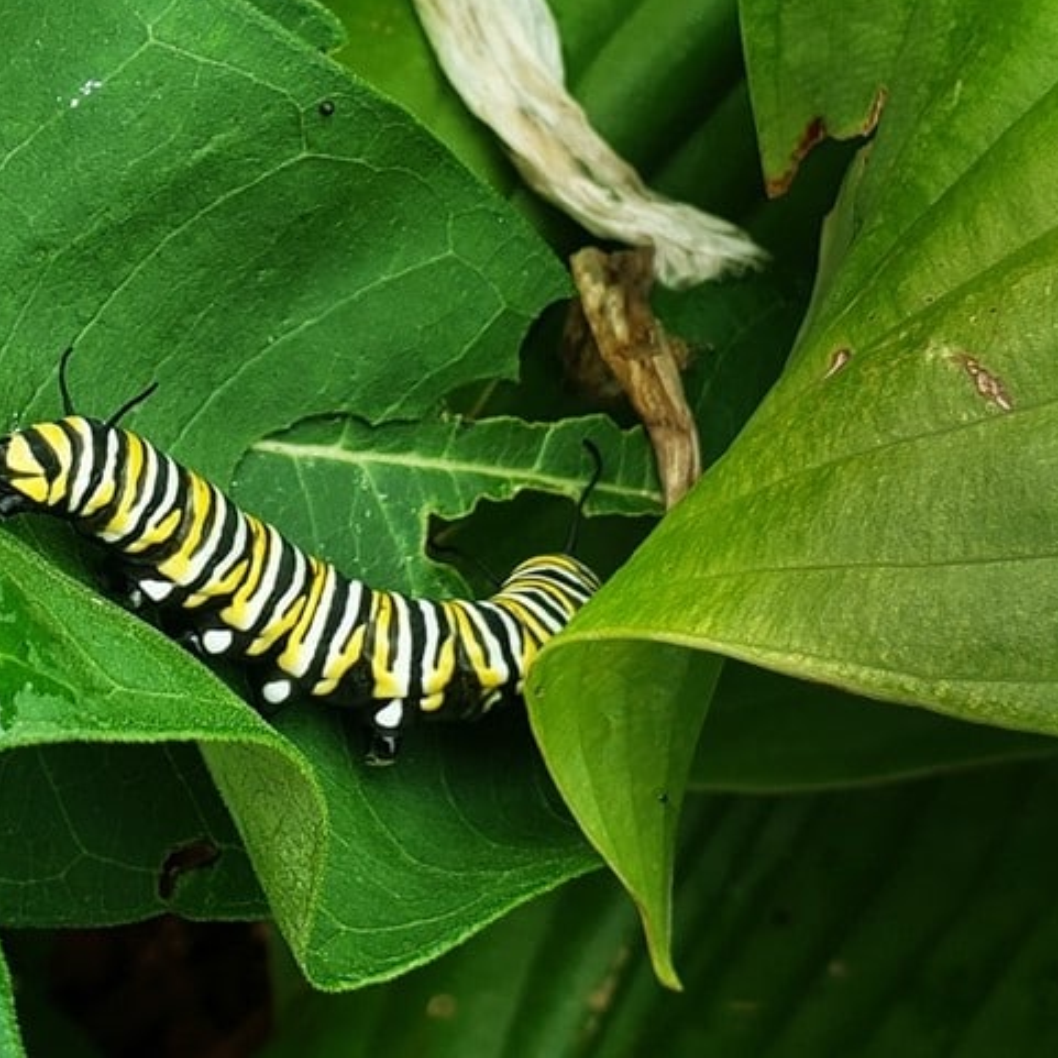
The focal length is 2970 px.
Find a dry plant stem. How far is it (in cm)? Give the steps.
Position in the image: (641, 357)
Edge pixels: (599, 249), (689, 487)
Span in the image = √((689 − 599)² + (487 − 249)²) = 254 px
True span ≈ 2.0 cm
Distance = focal length × true span / span in the image = 2970 × 2.0 / 254 = 23.4 cm
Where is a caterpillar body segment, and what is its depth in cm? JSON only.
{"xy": [278, 586], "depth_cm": 20.9}
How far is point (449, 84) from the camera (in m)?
0.24
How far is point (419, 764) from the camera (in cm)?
21.8
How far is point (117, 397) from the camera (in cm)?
20.9
